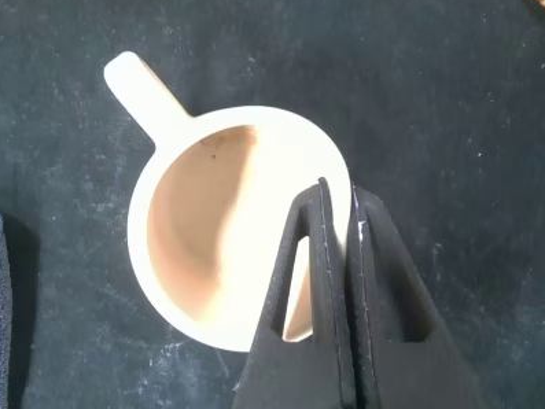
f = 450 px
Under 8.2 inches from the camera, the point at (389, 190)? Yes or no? yes
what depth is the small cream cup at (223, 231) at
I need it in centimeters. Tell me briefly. The z-distance from the camera to the small cream cup at (223, 231) is 13.5 centimeters.
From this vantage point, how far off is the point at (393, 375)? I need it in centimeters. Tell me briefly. Seen from the camera, the point at (393, 375) lies at a depth of 7.5 centimeters.
